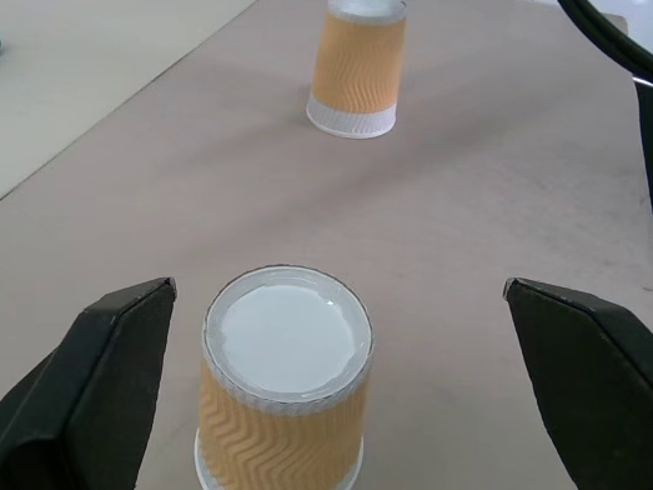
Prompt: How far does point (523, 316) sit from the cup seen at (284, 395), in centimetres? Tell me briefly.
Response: It's about 6.5 cm.

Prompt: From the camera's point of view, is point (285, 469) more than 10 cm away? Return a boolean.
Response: True

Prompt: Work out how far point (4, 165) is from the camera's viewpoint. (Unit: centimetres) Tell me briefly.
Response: Around 31.9 cm.

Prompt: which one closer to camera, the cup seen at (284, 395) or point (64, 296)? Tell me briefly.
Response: The cup seen at (284, 395) is nearer.

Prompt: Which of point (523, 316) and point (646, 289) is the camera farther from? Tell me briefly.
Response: Point (646, 289) is further.

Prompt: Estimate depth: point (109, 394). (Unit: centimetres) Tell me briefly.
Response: It's about 6.6 cm away.

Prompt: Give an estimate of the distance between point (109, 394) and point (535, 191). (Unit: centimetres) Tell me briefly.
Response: It comes to 34.5 cm.

